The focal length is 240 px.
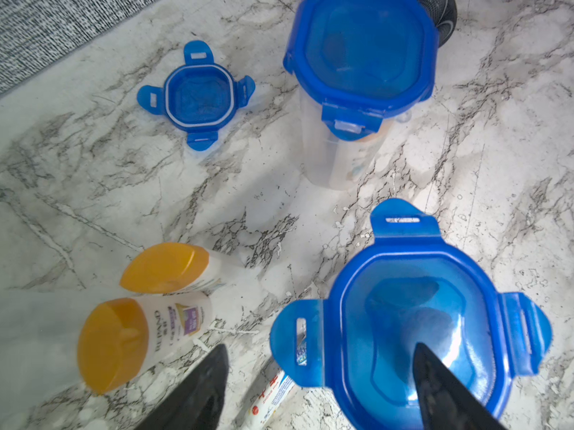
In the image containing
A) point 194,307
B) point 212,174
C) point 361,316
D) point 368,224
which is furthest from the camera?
point 212,174

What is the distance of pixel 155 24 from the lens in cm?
31.2

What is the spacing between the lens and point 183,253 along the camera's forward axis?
138mm

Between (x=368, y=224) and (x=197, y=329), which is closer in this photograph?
(x=197, y=329)

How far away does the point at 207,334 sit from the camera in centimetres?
23.5

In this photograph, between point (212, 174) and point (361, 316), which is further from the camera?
point (212, 174)

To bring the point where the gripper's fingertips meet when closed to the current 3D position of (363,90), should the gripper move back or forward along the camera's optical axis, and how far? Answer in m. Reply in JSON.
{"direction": "forward", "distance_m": 0.030}

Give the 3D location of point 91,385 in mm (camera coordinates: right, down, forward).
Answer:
(-93, 77, 127)

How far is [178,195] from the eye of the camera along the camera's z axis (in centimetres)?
26.5

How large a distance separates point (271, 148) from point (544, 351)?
0.253 metres

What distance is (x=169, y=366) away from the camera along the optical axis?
232 millimetres

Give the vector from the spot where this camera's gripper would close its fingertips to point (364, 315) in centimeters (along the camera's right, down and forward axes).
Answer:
(2.2, -1.2, 0.5)

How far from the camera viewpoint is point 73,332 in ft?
0.794

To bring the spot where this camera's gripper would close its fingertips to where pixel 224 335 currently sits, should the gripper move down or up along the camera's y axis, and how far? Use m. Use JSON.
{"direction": "down", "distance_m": 0.055}

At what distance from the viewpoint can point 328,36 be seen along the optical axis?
5.13 inches

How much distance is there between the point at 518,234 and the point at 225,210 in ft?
1.049

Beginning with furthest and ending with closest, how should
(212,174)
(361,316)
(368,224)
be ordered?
1. (212,174)
2. (368,224)
3. (361,316)

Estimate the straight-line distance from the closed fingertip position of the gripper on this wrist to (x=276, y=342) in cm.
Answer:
1.9

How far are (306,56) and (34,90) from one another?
330mm

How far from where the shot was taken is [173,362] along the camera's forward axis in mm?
232

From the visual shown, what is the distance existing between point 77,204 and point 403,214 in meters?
0.306

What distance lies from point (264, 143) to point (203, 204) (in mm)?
90

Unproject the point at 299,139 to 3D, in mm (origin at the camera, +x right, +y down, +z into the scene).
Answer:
(16, -79, 270)

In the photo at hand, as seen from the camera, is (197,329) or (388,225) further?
(197,329)

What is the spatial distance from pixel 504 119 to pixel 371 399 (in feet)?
1.122

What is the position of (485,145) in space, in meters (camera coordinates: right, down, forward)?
(0.235, -0.078, 0.260)

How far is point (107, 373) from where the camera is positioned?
0.419 ft
